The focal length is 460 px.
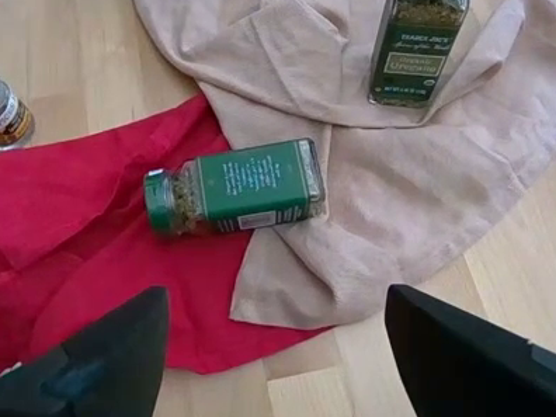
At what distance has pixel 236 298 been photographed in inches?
11.56

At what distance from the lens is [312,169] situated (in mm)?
283

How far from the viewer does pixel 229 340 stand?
28.4 cm

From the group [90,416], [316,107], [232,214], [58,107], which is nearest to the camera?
[90,416]

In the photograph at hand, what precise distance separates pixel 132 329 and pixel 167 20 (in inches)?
13.67

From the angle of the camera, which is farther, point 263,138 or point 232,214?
point 263,138

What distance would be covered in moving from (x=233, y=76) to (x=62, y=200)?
0.481ft

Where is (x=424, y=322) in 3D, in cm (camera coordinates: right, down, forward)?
(2.8, 2.2, 9.0)

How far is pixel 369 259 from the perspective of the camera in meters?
0.29

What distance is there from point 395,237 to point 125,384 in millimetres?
249

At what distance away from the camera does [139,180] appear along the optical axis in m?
0.31

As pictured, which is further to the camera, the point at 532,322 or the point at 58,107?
the point at 58,107

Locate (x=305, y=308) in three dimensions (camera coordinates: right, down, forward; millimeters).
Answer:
(16, 61, 284)

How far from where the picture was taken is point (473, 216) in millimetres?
314

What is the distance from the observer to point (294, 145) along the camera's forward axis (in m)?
0.29

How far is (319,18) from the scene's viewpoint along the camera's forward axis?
338mm

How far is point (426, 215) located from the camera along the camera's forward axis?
31.2cm

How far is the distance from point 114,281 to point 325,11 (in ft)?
0.84

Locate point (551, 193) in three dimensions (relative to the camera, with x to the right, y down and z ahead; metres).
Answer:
(0.185, -0.010, 0.328)

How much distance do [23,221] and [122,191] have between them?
0.07 m

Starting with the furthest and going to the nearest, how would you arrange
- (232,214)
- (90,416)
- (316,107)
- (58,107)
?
(58,107) > (316,107) > (232,214) > (90,416)

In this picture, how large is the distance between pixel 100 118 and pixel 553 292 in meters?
0.34

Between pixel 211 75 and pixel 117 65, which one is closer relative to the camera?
pixel 211 75
